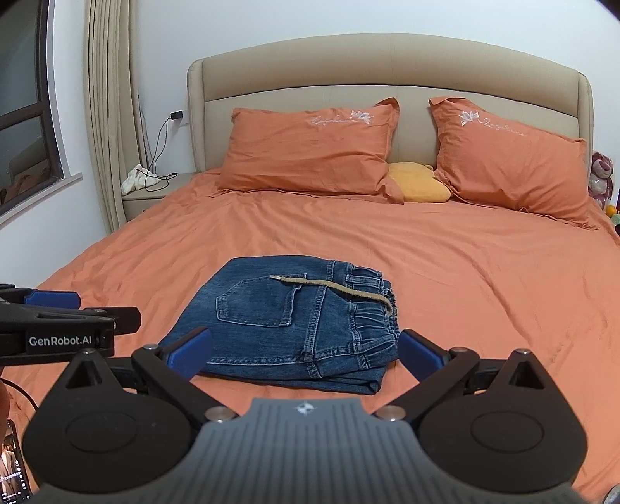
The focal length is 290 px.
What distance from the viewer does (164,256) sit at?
2.110 feet

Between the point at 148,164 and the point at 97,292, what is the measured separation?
1326 millimetres

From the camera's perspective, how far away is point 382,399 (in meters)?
0.32

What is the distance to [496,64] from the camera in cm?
77.2

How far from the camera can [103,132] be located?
1.13 meters

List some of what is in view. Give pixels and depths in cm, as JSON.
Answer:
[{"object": "tan drawstring", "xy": [348, 290], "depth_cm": 42.4}, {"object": "pants", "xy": [287, 322], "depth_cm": 37.8}]

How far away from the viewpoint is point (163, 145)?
148.6cm

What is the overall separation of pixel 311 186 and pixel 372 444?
930 millimetres

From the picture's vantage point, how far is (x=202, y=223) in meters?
0.79

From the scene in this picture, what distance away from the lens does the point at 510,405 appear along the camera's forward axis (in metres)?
0.05

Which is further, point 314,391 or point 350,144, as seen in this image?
point 350,144

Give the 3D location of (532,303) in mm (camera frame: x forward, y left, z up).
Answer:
(418, -425, -79)

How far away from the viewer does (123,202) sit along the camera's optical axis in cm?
133.6

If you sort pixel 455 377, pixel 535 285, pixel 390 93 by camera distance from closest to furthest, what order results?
pixel 455 377 < pixel 535 285 < pixel 390 93

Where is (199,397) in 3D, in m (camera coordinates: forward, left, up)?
(0.062, 0.027, -0.034)

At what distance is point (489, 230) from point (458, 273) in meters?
0.26

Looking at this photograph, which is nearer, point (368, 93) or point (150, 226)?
point (150, 226)

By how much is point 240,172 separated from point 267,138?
0.16 meters
